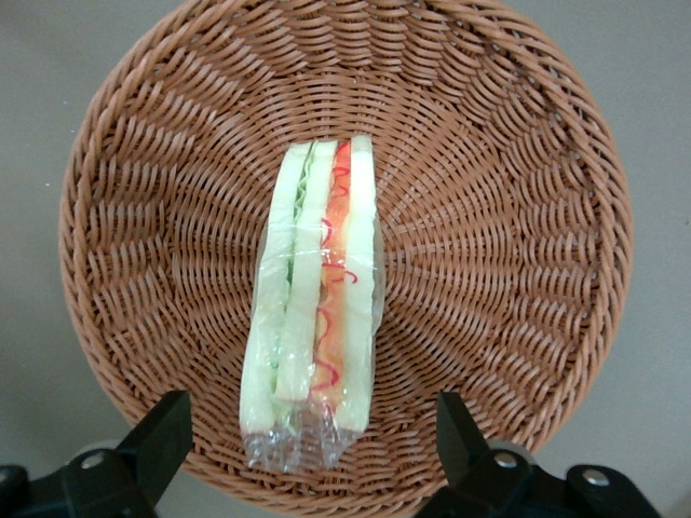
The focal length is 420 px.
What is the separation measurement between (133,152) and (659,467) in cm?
38.8

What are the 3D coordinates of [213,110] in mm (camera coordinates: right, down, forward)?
(-77, -88, 238)

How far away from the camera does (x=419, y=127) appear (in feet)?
0.781

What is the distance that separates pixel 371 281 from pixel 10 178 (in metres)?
0.251

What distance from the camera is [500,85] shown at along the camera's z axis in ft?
0.685

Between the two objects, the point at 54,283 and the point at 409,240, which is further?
the point at 54,283

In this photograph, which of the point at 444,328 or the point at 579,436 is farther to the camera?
the point at 579,436

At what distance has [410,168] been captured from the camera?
24.3 centimetres

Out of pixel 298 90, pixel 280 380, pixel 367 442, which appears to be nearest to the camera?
pixel 280 380

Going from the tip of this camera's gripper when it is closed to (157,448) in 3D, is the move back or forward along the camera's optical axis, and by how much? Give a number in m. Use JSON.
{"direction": "back", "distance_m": 0.042}

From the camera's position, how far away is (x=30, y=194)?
0.267 meters

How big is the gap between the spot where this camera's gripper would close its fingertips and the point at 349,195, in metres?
0.089

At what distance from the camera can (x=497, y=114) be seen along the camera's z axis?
22.3cm

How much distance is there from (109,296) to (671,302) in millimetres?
340

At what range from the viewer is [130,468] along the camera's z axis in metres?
0.111

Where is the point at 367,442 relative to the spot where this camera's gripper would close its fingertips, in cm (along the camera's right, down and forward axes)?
(2.4, 5.9, 9.7)

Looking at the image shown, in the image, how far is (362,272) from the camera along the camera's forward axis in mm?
176

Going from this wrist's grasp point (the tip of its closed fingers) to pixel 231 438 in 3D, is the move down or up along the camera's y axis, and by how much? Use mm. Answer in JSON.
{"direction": "down", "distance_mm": 53}

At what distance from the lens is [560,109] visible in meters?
0.192

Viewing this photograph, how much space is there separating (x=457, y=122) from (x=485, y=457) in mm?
189

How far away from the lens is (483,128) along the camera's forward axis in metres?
0.238

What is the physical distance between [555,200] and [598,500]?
0.553 ft

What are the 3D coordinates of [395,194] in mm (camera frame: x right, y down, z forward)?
(28, -41, 246)

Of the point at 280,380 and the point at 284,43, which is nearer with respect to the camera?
the point at 280,380

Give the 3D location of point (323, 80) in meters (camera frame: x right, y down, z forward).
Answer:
(-0.014, -0.104, 0.236)

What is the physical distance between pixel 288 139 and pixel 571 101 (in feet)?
0.482

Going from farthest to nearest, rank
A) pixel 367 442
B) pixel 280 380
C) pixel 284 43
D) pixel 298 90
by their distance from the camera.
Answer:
pixel 367 442, pixel 298 90, pixel 284 43, pixel 280 380
